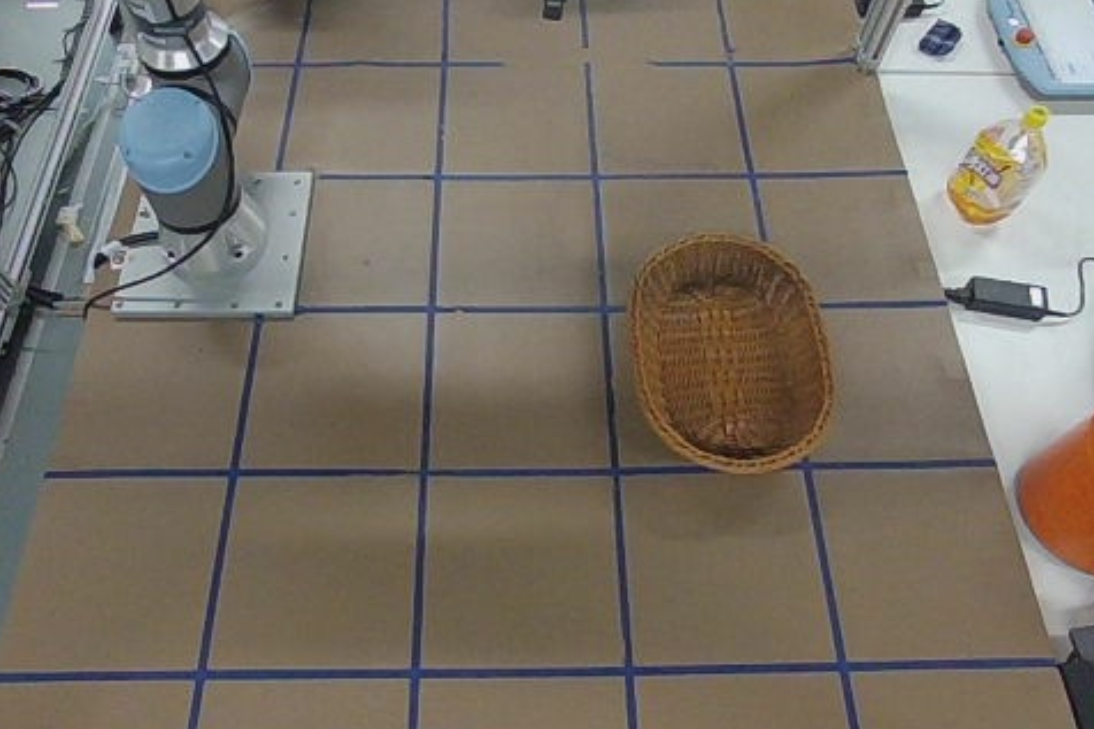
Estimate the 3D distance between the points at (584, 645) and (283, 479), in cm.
42.0
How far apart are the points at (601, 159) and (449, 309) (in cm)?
35.2
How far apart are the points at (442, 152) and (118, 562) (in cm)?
73.9
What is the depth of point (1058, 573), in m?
1.066
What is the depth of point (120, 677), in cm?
94.4
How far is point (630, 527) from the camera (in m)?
1.024
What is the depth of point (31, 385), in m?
2.042
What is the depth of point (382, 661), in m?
0.953
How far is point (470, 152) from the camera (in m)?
1.322
